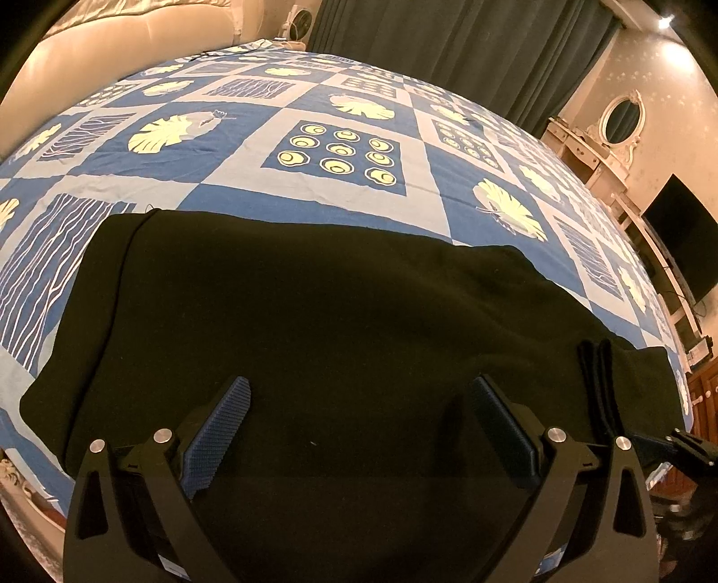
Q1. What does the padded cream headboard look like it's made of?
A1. It looks like leather or imitation leather.

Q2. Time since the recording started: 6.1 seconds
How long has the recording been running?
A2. It has been running for 6.1 seconds.

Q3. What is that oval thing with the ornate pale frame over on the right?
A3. It's a mirror.

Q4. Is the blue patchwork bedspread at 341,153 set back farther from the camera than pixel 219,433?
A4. Yep

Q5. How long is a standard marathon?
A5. A standard marathon is about 42.2 kilometres long.

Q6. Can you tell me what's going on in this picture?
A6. A two-fingered gripper is held over a dark piece of clothing laid on a bed with a blue and white patterned cover, in a room with curtains and a dressing table.

